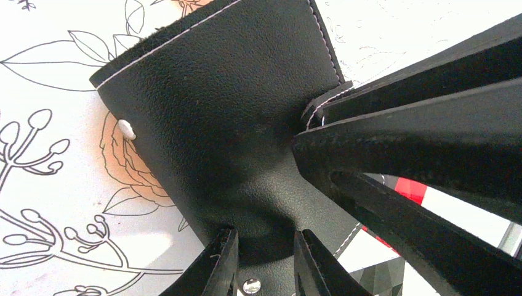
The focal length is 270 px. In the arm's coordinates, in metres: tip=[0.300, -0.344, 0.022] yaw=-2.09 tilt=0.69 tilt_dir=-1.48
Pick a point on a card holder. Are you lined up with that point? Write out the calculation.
Card holder: at (234, 111)
Going straight down, the gripper lands at: (262, 240)
Gap right in the image: about -0.012 m
Gap up in the image: about 0.046 m
Image right, in the arm's axes = (cos(yaw), sin(yaw)) = (cos(-2.09), sin(-2.09)) = (-0.496, -0.868)
Image up, in the arm's axes = (-sin(yaw), cos(yaw)) = (0.868, -0.496)
Move = gap right * image right + gap up * image up = -0.012 * (-0.496, -0.868) + 0.046 * (0.868, -0.496) = (0.046, -0.012) m
Target = tip + move = (0.300, -0.344) + (0.046, -0.012) = (0.346, -0.356) m
Length of the move = sqrt(0.046^2 + (-0.012)^2) = 0.048 m
Lined up (within 0.02 m)? 0.048 >= 0.02, so no
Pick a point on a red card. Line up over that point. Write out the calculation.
Red card: at (409, 188)
Going straight down, the gripper lands at: (262, 240)
Gap right in the image: about 0.120 m
Gap up in the image: about 0.001 m
Image right, in the arm's axes = (cos(yaw), sin(yaw)) = (cos(-2.09), sin(-2.09)) = (-0.496, -0.868)
Image up, in the arm's axes = (-sin(yaw), cos(yaw)) = (0.868, -0.496)
Move = gap right * image right + gap up * image up = 0.120 * (-0.496, -0.868) + 0.001 * (0.868, -0.496) = (-0.059, -0.105) m
Target = tip + move = (0.300, -0.344) + (-0.059, -0.105) = (0.241, -0.449) m
Length of the move = sqrt((-0.059)^2 + (-0.105)^2) = 0.120 m
Lined up before moving (within 0.02 m)? 0.120 >= 0.02, so no
